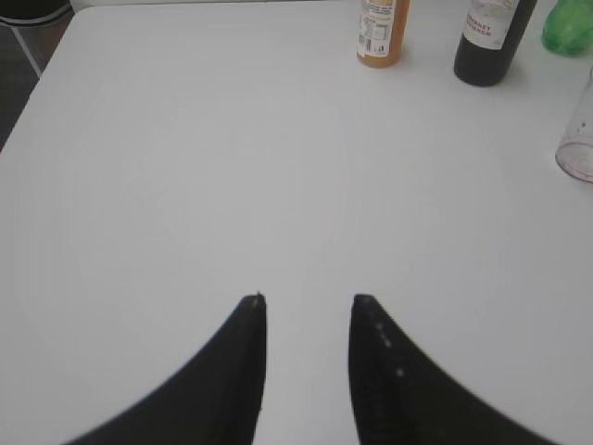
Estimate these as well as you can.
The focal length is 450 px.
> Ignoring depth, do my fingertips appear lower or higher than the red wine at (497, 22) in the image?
Lower
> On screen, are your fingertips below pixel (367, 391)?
No
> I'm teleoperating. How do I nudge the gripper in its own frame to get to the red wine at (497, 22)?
Right 18.9 cm, up 8.7 cm, forward 38.5 cm
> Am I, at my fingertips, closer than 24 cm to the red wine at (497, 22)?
No
